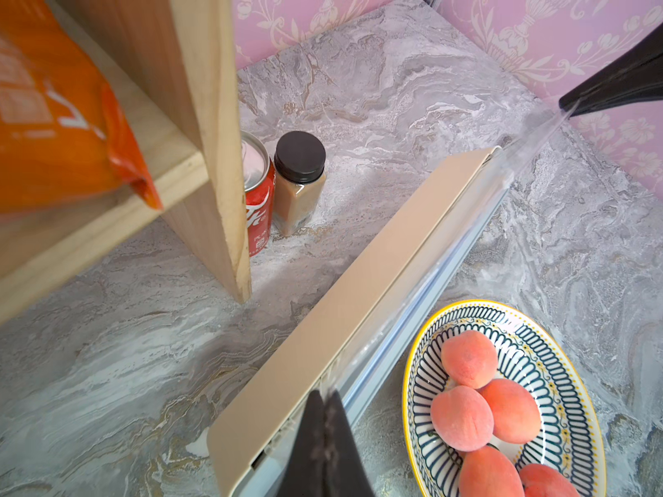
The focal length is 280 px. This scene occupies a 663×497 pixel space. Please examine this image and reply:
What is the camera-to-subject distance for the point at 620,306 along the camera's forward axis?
395mm

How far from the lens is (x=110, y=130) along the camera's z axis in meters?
0.057

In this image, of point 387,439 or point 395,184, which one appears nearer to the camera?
point 387,439

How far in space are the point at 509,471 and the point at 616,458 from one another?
0.614 feet

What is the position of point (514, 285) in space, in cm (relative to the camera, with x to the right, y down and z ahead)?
(23.4, 4.4, 36.5)

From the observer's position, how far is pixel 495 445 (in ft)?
0.912

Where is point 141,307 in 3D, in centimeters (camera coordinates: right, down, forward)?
(-17.7, 5.1, 25.5)

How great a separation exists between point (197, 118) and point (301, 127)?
329 millimetres

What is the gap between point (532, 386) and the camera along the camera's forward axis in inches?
12.22

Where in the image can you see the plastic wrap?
(525, 144)

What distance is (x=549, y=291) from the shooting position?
0.376 meters

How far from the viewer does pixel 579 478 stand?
27.2 cm

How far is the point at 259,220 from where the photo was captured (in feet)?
0.762

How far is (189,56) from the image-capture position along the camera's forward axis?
0.060 meters

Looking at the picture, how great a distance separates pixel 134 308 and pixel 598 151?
2.481ft

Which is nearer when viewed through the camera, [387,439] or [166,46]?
[166,46]

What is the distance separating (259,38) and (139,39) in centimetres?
40.5

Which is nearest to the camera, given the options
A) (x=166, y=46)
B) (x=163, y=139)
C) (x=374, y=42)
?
(x=166, y=46)
